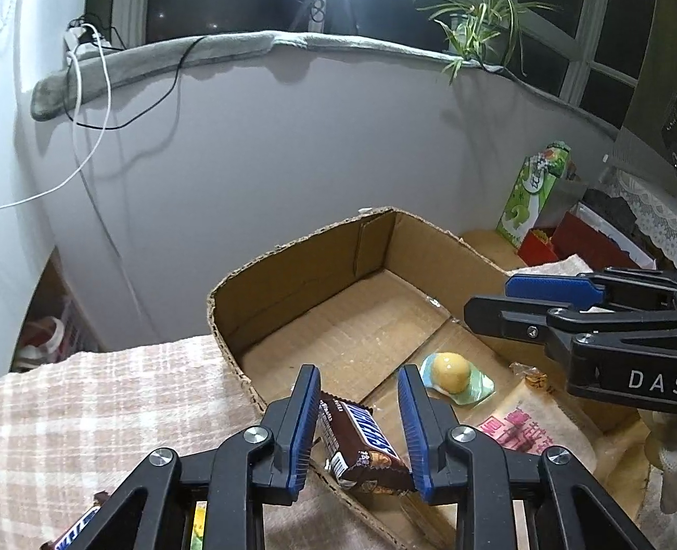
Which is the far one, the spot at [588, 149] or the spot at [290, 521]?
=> The spot at [588, 149].
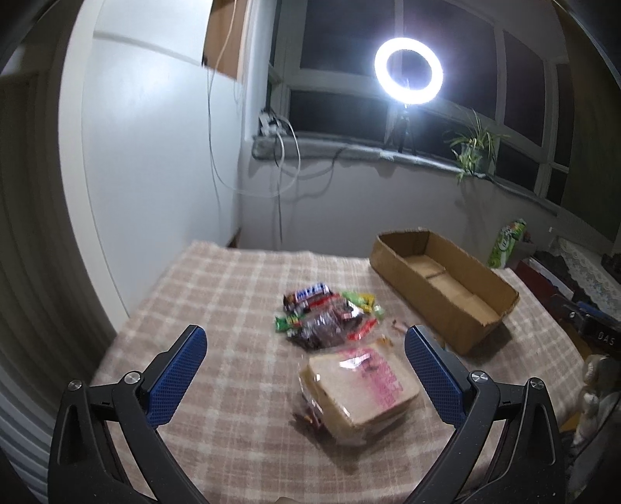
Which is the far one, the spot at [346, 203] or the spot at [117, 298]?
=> The spot at [346, 203].
